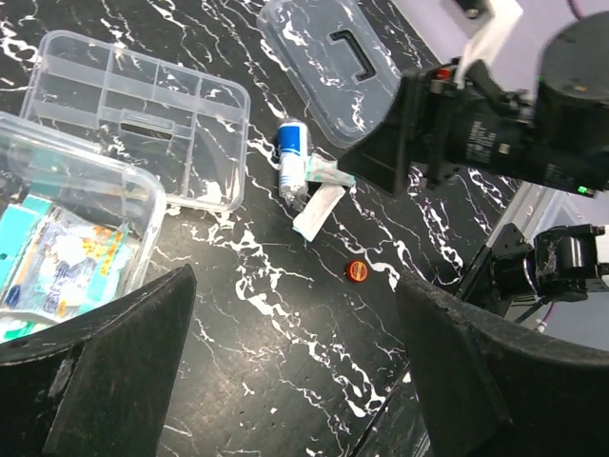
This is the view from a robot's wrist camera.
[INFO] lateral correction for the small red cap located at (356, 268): right
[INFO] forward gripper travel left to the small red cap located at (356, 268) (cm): 17.1
